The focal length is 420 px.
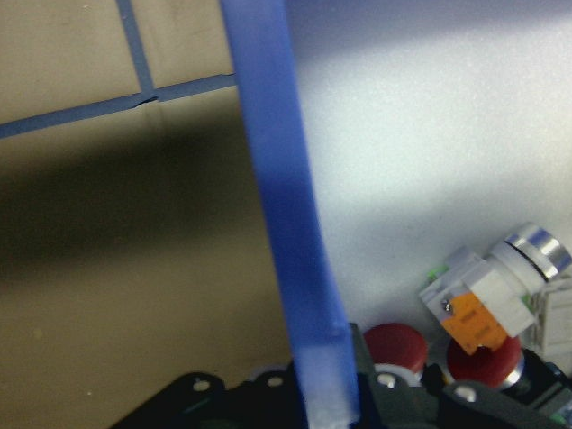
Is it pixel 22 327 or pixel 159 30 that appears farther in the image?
pixel 22 327

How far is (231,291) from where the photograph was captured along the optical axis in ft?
1.15

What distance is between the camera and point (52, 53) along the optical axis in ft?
0.98

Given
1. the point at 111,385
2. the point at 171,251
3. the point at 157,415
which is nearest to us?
the point at 157,415

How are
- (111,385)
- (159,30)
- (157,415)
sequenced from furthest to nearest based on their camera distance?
(111,385)
(159,30)
(157,415)

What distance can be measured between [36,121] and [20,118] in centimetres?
1.2

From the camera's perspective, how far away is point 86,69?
0.994ft

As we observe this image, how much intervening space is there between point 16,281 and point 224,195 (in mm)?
183

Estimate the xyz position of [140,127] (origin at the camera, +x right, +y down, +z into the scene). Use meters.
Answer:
(-0.110, -0.065, 0.315)

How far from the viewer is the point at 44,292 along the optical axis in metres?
0.34

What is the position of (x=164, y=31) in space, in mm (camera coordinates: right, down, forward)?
(-87, -131, 300)

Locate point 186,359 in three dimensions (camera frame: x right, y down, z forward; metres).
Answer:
(-0.086, 0.126, 0.364)

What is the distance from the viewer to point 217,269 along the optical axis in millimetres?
346

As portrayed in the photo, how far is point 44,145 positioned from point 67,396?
0.22 m

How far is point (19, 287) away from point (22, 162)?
0.10m

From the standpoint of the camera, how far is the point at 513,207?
0.625ft

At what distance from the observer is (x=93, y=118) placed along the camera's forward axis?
1.022 ft

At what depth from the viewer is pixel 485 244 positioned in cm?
19.5

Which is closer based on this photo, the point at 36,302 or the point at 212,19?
the point at 212,19

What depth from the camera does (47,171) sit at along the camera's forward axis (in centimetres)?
31.9

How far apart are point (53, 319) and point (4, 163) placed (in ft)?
0.43

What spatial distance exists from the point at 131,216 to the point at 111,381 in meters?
0.15

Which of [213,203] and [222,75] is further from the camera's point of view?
[213,203]
